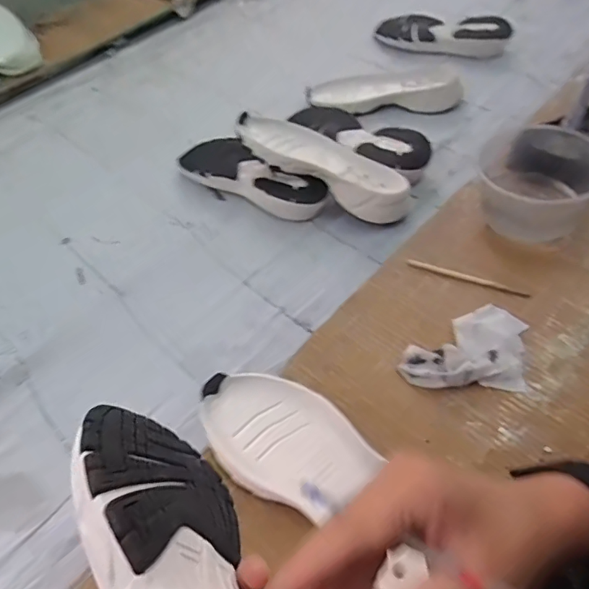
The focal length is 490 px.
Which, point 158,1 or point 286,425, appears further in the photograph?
point 158,1

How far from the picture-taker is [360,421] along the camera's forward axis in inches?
17.33

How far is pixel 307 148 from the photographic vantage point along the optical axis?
67.2cm

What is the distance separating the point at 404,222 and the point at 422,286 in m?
0.146

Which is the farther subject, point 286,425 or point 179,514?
point 286,425

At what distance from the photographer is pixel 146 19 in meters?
1.078

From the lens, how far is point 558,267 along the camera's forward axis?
0.528 meters

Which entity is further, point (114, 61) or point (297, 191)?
point (114, 61)

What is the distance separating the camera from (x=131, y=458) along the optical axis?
27.2 cm

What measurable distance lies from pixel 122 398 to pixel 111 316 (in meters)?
0.118

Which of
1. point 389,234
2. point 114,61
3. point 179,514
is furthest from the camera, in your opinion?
point 114,61

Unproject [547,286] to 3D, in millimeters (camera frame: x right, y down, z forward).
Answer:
(265, -8, 514)

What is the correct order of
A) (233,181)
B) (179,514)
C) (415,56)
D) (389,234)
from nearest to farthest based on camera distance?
(179,514)
(389,234)
(233,181)
(415,56)

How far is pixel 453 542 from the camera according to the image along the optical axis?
0.199 metres

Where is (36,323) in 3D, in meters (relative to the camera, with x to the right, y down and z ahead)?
(-0.310, 0.035, 0.590)

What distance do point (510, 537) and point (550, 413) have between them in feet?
0.825

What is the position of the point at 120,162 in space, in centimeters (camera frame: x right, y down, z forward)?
(-28.0, -21.2, 78.9)

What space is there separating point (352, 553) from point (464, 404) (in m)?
0.273

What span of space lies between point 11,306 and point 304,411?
1.370ft

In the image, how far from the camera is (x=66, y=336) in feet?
1.884

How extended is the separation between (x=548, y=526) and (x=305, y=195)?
501 mm

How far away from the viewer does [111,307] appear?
0.597 meters

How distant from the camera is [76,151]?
822 millimetres
